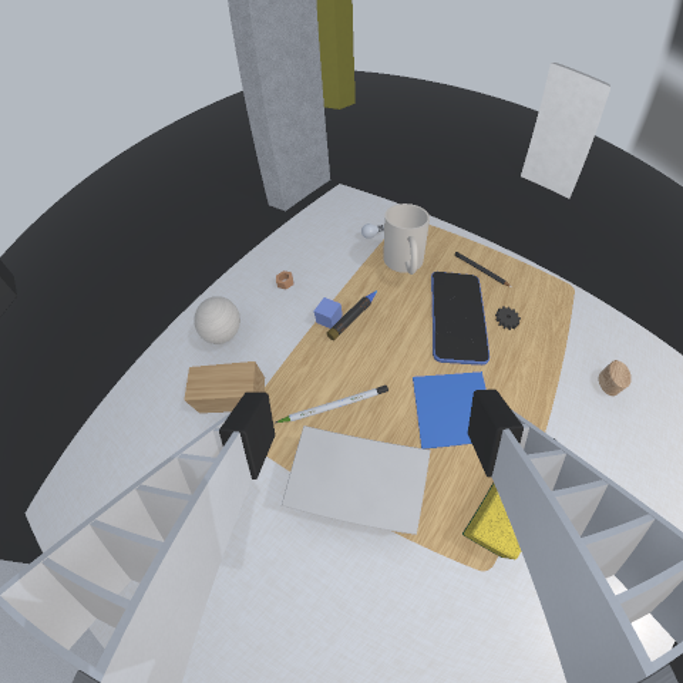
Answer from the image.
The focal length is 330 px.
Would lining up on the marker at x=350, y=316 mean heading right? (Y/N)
N

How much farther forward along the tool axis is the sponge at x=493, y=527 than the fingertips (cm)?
9.9 centimeters

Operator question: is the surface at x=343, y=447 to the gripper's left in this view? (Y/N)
Y

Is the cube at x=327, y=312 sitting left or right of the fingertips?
Left

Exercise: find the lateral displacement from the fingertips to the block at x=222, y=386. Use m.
Left by 0.173 meters

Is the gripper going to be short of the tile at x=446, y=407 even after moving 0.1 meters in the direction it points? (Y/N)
Y

